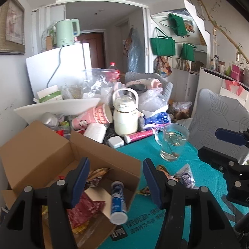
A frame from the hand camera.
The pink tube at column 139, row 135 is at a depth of 46.4 cm.
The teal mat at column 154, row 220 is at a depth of 21.1 cm.
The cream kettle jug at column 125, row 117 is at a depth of 43.4 cm.
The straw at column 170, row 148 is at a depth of 34.2 cm.
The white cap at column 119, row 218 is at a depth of 14.2 cm.
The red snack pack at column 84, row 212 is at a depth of 18.1 cm.
